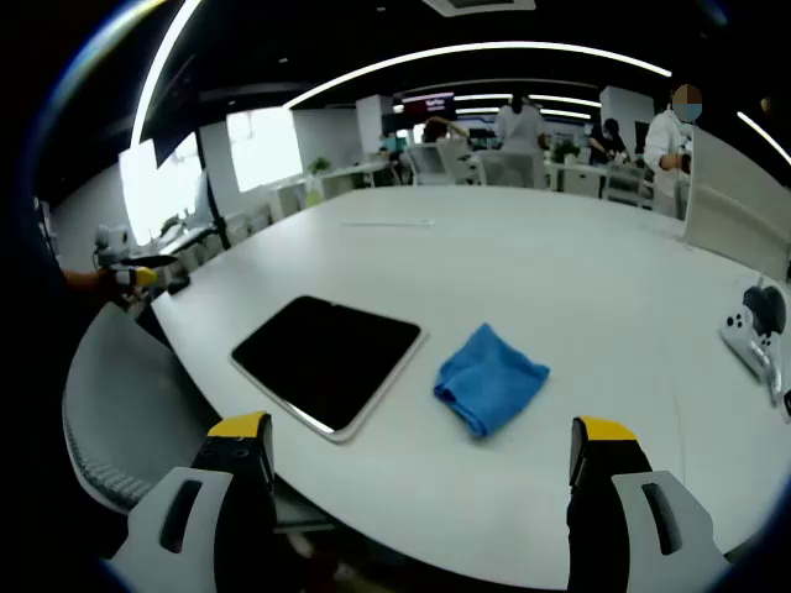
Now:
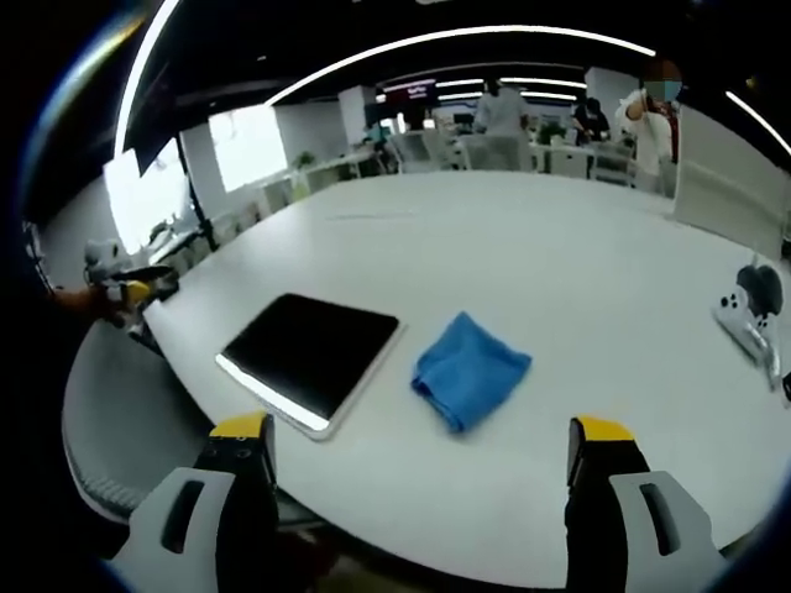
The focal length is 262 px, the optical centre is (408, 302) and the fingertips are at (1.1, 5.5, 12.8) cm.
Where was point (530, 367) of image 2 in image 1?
[548, 378]
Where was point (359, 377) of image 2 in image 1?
[380, 382]
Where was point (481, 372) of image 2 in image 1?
[503, 381]
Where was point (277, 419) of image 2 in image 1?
[288, 420]
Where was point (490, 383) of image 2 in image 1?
[511, 392]
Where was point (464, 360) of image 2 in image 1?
[487, 369]
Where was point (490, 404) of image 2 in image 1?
[510, 412]
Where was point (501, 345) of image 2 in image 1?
[521, 356]
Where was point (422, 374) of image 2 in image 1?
[445, 381]
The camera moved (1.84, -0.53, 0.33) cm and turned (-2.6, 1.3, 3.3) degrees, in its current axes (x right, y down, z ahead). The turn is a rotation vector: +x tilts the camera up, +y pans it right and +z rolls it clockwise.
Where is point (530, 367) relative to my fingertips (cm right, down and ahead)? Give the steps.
In image 1: (548, 378)
Lens distortion: too large to triangulate
Estimated depth ≈ 22.0 cm
Right of the camera ≈ 11.5 cm
Down from the camera ≈ 6.1 cm
Offset = (right, down, depth) - fingertips = (11.5, 6.1, 22.0) - (1.1, 5.5, 12.8) = (10.4, 0.6, 9.2) cm
Is that point where the fingertips would close? no
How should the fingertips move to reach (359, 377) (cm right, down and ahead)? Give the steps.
In image 1: (380, 382)
Lens distortion: too large to triangulate
Estimated depth ≈ 23.7 cm
Right of the camera ≈ -4.6 cm
Down from the camera ≈ 7.1 cm
Offset = (right, down, depth) - fingertips = (-4.6, 7.1, 23.7) - (1.1, 5.5, 12.8) = (-5.7, 1.6, 10.9) cm
Is that point where the fingertips would close? no
